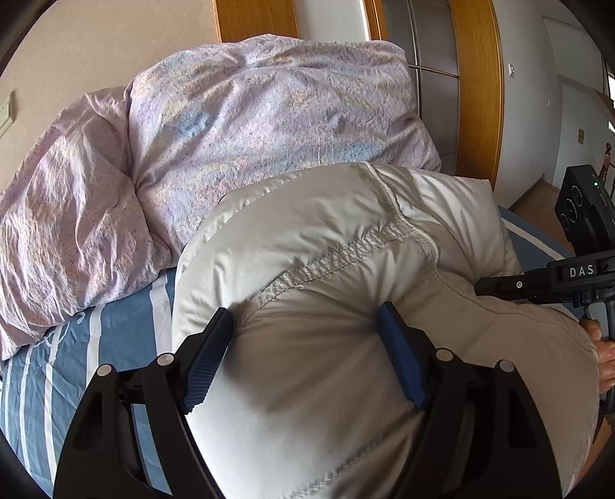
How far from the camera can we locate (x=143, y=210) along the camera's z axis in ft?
0.958

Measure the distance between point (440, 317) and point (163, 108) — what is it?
38.0 cm

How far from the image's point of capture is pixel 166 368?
0.203ft

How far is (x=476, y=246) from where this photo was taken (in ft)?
0.461

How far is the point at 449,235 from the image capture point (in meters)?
0.133

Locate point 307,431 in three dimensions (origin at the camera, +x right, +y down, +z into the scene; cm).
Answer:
(0.0, 6.3, 6.4)

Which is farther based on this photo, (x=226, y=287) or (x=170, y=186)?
(x=170, y=186)

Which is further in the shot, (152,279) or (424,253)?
(152,279)

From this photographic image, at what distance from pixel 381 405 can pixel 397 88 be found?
19.45 inches

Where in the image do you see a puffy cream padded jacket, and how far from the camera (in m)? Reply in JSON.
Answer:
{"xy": [346, 269], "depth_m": 0.112}

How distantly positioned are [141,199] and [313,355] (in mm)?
349

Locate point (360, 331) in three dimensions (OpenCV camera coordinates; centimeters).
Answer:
(2.4, 3.7, 10.0)

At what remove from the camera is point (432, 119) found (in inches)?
38.36

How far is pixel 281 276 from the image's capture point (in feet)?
0.362

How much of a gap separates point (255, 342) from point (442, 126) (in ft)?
4.633

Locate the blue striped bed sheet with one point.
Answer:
[77, 346]

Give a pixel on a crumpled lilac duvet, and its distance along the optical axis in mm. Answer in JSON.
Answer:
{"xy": [250, 135], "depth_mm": 301}

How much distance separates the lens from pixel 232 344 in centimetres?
9.8

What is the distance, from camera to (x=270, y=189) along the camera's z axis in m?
0.154

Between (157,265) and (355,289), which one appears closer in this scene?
(355,289)
